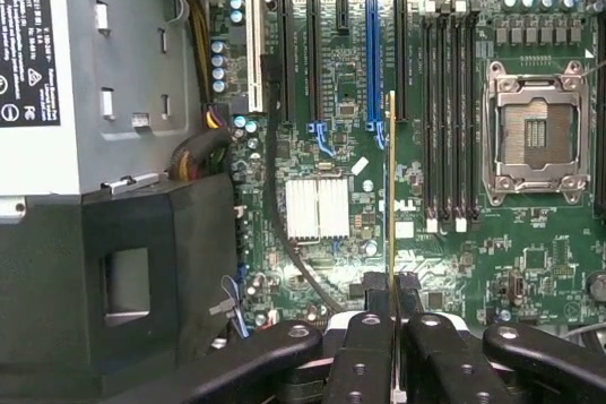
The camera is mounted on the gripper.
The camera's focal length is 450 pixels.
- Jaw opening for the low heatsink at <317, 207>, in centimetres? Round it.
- Maybe 4 centimetres.
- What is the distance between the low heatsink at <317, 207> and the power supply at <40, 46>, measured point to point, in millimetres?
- I get 191 millimetres.
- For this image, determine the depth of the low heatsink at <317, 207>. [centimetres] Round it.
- Estimated at 32 centimetres.
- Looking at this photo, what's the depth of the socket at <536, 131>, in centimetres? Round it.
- The socket at <536, 131> sits about 32 centimetres away.
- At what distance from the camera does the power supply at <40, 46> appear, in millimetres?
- 174 millimetres.
